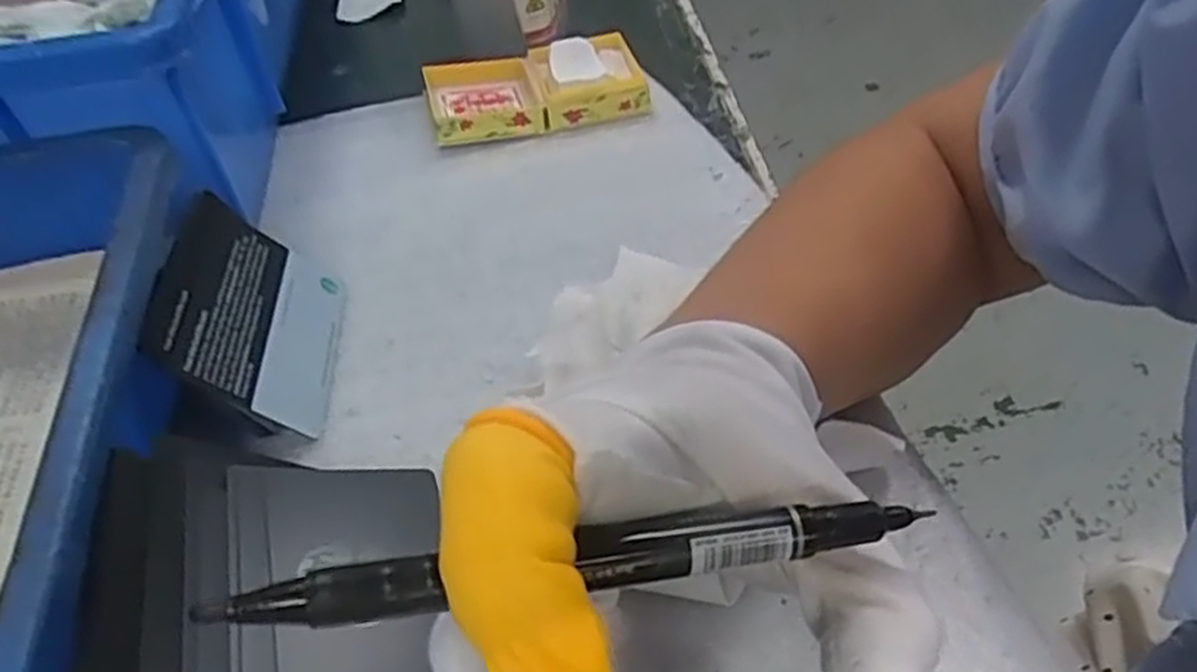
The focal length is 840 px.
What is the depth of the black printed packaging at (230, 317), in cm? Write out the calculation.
Edges: (160, 271), (333, 368)
Physical size ≈ 7.3 cm
Apparent size = √((333 - 160)² + (368 - 271)²) = 198 px
Depth = focal length × physical size / apparent size = 840 × 7.3 / 198 = 31.0 cm
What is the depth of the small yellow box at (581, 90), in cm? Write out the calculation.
Edges: (536, 94), (643, 69)
Physical size ≈ 5.7 cm
Apparent size = √((643 - 536)² + (94 - 69)²) = 110 px
Depth = focal length × physical size / apparent size = 840 × 5.7 / 110 = 43.5 cm
